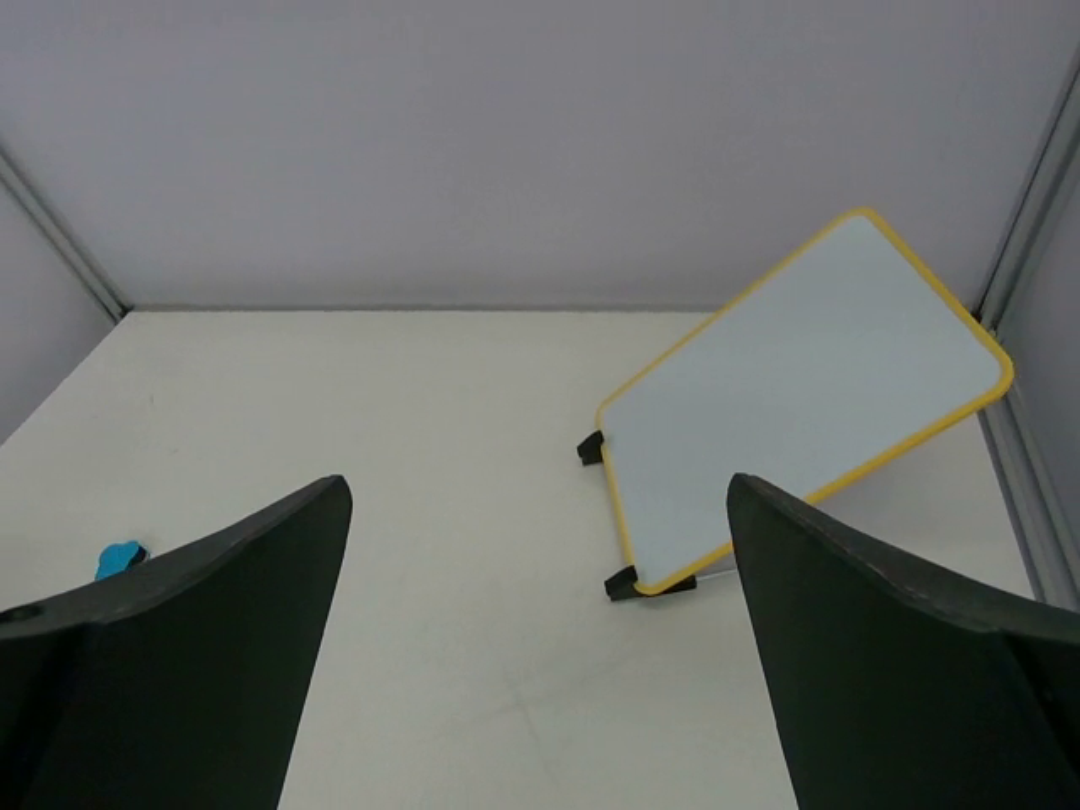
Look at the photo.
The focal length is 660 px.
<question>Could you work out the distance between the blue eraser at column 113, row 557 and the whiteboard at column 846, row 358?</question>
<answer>26.6 inches</answer>
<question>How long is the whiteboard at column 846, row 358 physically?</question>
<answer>It comes to about 11.5 inches.</answer>
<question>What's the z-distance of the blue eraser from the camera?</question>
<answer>Somewhere near 24.9 inches.</answer>
